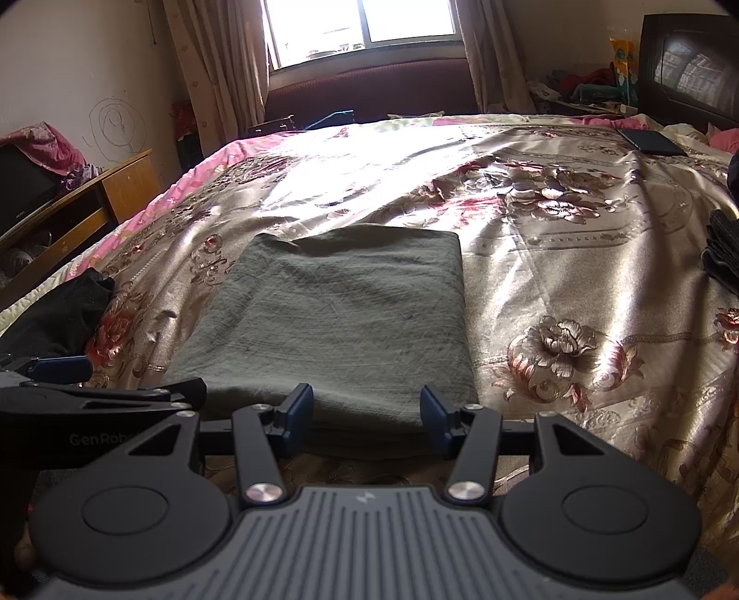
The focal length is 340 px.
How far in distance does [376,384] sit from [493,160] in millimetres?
502

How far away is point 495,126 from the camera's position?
0.80 meters

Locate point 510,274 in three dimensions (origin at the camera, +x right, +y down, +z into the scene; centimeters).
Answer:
(12.6, -3.1, 27.9)

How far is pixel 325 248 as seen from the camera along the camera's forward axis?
31.8 cm

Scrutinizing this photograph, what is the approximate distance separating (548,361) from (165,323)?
0.35 meters

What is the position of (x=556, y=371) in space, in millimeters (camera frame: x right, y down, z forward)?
(121, 39, 191)

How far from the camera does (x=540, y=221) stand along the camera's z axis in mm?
342

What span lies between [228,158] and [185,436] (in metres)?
1.25

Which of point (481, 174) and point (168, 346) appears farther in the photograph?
point (481, 174)

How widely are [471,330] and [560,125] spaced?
35.07 inches

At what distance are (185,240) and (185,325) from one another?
0.742ft

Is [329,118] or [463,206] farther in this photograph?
[329,118]

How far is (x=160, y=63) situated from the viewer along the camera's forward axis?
1.71 meters

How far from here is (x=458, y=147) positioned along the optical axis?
25.26 inches

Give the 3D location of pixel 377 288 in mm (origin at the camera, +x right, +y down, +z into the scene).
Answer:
(9, -16, 256)

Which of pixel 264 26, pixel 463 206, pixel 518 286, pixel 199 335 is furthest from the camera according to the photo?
pixel 264 26

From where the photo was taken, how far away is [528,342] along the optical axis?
0.21 metres

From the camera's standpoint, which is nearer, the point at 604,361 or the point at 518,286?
the point at 604,361

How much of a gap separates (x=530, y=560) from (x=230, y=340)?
22.5cm

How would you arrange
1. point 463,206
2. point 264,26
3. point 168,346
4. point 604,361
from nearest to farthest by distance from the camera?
point 604,361
point 168,346
point 463,206
point 264,26

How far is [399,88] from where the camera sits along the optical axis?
6.043 ft

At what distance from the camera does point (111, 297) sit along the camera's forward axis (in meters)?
0.39

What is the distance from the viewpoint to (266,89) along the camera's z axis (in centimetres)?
193.6
